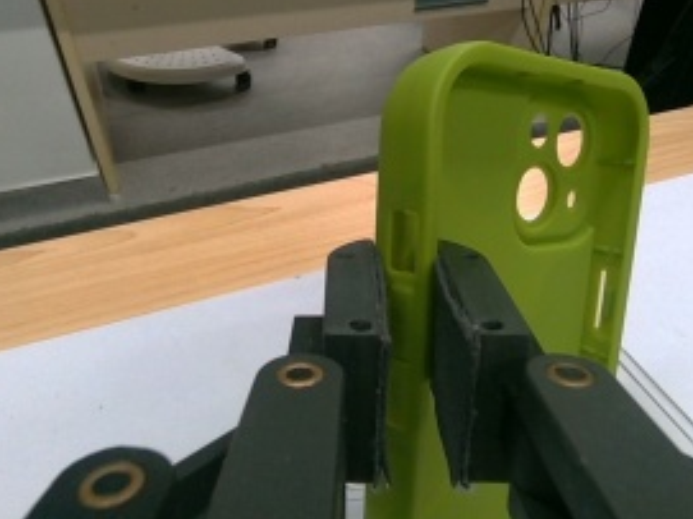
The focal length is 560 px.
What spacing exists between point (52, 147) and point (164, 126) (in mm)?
414

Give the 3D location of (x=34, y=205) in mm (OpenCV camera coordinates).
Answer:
(-711, -123, 1258)

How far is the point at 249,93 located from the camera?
172.9 centimetres

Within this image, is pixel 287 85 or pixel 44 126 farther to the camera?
pixel 287 85

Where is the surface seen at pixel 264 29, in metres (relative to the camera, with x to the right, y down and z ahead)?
(-0.186, -0.524, 1.255)

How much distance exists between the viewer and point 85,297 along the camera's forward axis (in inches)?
11.30

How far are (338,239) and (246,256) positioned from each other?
0.178ft

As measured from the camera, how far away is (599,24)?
5.284 feet

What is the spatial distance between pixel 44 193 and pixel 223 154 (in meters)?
0.441

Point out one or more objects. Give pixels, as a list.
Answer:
- phone case (520, 190)

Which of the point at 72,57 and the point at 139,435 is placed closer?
the point at 139,435

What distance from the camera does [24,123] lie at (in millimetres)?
1154

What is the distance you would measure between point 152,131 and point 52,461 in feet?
4.892

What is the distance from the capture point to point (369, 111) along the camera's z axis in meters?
1.673

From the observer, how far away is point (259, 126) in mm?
1590

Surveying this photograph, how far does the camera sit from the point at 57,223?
4.030 feet

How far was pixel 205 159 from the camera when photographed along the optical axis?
1464mm

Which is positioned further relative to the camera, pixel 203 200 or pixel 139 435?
pixel 203 200
